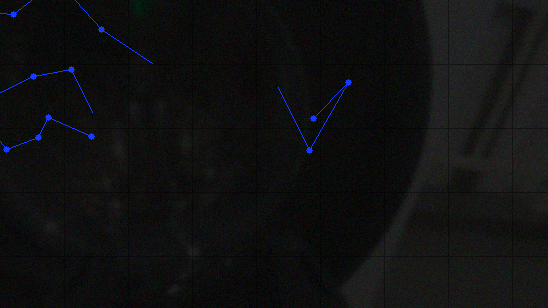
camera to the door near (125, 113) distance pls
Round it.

About 16 inches from the camera.

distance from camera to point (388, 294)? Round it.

Roughly 42 inches.

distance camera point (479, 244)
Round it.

Somewhere near 58 inches.

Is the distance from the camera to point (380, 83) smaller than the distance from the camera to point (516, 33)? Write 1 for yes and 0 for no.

1

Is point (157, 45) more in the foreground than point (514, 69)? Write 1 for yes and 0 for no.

1

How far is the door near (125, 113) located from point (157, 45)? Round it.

3 inches or so.

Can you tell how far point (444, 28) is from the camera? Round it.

That's 16 inches.

